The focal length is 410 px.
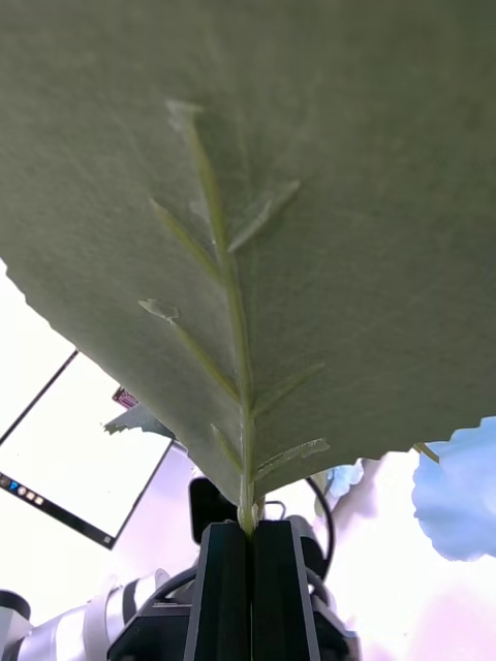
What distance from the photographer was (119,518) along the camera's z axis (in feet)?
5.758

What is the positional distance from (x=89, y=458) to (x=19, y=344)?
74.1 cm

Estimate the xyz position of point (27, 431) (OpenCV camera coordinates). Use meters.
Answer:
(-0.950, 0.439, 1.780)

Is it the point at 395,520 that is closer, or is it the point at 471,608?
the point at 471,608

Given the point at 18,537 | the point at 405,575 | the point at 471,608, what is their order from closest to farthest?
the point at 471,608 → the point at 405,575 → the point at 18,537

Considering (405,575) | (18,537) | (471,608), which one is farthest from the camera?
(18,537)

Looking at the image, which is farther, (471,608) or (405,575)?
(405,575)

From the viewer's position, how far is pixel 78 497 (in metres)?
1.736

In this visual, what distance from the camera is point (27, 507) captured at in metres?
1.674

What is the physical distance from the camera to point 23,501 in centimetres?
167.7

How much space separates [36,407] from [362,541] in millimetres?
1729

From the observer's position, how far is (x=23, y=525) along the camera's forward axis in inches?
64.99

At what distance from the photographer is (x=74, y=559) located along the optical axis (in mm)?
1673

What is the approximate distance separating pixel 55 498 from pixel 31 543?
18.7 centimetres

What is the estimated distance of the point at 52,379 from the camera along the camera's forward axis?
6.416 feet

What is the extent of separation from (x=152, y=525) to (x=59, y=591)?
44.2cm

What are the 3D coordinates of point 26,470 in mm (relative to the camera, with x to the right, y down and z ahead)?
(-919, 590, 1711)

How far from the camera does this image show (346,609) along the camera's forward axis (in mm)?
450

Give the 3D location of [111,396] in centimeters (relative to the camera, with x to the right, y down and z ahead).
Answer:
(-63.7, 31.1, 196.5)

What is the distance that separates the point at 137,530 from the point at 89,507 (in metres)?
0.272

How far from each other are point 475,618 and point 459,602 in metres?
0.019

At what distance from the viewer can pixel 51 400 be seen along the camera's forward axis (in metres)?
1.870

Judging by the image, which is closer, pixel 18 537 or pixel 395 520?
pixel 395 520
